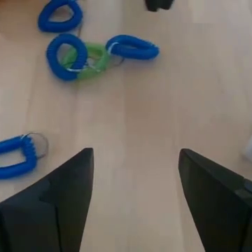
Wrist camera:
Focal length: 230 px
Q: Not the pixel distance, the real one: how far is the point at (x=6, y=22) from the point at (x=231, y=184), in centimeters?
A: About 27.6 centimeters apart.
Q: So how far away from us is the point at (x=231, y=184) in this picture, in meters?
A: Roughly 0.073 meters.
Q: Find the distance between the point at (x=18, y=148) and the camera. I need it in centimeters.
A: 19.2 centimeters or so.
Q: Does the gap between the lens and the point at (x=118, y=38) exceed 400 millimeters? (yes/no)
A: No
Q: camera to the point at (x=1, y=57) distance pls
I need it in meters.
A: It's 0.228 meters away.
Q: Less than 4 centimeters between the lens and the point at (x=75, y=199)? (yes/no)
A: No
